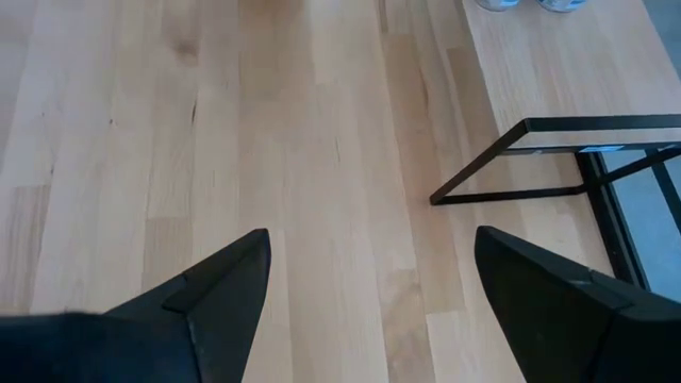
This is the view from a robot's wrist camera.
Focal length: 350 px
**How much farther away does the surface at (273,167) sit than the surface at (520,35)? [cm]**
8.4 centimeters

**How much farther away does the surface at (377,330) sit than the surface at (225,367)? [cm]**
27.7 centimeters

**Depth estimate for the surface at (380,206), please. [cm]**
39.5 centimeters

